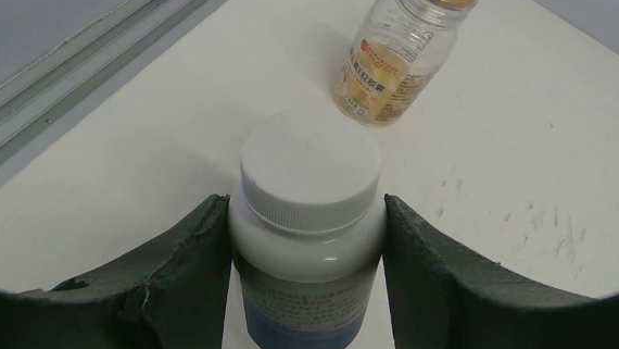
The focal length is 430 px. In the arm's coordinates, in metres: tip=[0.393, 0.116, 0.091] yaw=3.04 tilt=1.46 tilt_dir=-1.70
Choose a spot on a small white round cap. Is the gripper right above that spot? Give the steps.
Small white round cap: at (310, 161)
Going straight down, the gripper lands at: (309, 206)
Offset right in the picture ≈ -0.011 m
Offset up in the picture ≈ -0.007 m (measured parallel to the ground, though from here the point appears above the landing spot)
Picture right, in the arm's axes = (cos(yaw), sin(yaw)) = (cos(3.04), sin(3.04)) = (-0.995, 0.101)
Picture up, in the arm's axes = (-sin(yaw), cos(yaw)) = (-0.101, -0.995)
Move = offset right · picture right + offset up · picture up = -0.011 · (-0.995, 0.101) + (-0.007) · (-0.101, -0.995) = (0.012, 0.006) m
Goal = tip + move = (0.393, 0.116) + (0.012, 0.006) = (0.405, 0.122) m
Distance to move = √(0.012² + 0.006²) = 0.013 m
Lined up (within 0.02 m)? 0.013 < 0.02, so yes
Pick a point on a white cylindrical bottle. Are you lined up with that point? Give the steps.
White cylindrical bottle: at (306, 209)
Going straight down, the gripper lands at: (309, 206)
Offset right in the picture ≈ -0.013 m
Offset up in the picture ≈ -0.021 m
Picture right, in the arm's axes = (cos(yaw), sin(yaw)) = (cos(3.04), sin(3.04)) = (-0.995, 0.101)
Picture up, in the arm's axes = (-sin(yaw), cos(yaw)) = (-0.101, -0.995)
Move = offset right · picture right + offset up · picture up = -0.013 · (-0.995, 0.101) + (-0.021) · (-0.101, -0.995) = (0.015, 0.020) m
Goal = tip + move = (0.393, 0.116) + (0.015, 0.020) = (0.408, 0.136) m
Distance to move = √(0.015² + 0.020²) = 0.025 m
Lined up (within 0.02 m)? 0.025 ≥ 0.02, so no
